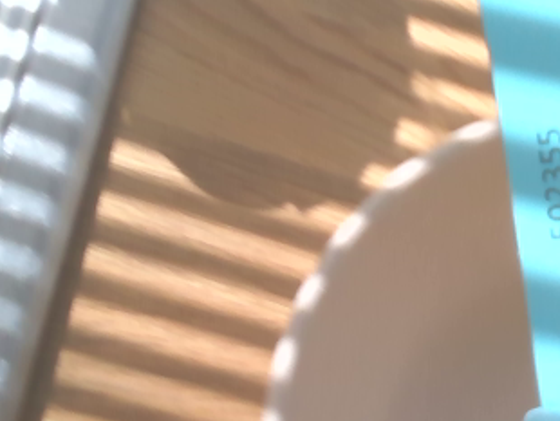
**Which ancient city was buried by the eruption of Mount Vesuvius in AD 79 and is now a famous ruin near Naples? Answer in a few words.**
Pompeii

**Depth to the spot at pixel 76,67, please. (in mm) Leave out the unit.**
396

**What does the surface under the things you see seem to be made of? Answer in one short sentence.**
It seems to be made of wood.

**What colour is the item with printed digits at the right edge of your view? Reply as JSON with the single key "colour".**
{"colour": "light blue"}

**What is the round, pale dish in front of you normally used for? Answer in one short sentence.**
It is normally used for holding or serving food.

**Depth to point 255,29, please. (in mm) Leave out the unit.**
403

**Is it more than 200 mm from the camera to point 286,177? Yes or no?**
yes

